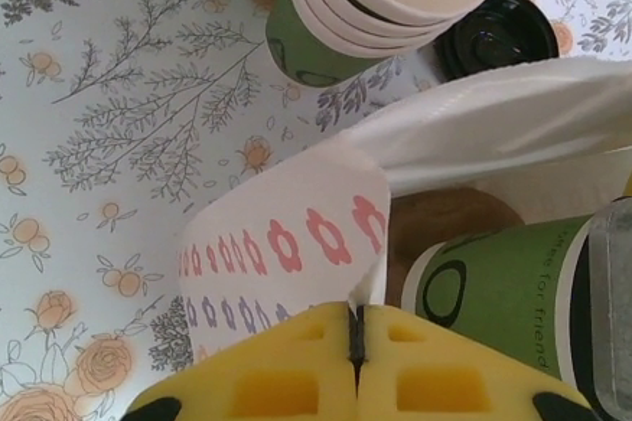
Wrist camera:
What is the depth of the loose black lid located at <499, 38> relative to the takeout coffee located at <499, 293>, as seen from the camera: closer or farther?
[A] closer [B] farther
[B] farther

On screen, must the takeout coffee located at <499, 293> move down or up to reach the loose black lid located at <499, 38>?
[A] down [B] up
[B] up

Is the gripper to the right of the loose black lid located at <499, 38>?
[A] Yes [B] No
[B] No

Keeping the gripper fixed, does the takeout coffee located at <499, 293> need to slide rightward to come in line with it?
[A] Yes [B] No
[B] No

